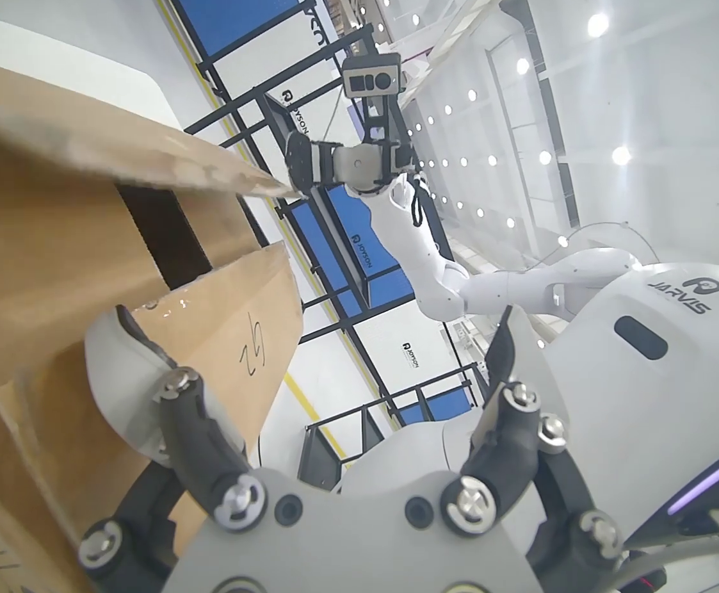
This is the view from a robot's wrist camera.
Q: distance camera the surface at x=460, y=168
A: It's roughly 5.923 meters from the lens.
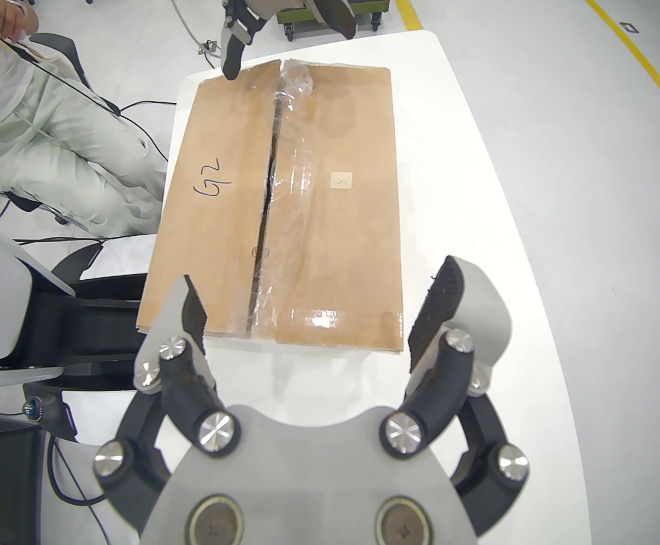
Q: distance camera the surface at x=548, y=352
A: It's roughly 0.306 meters from the lens.
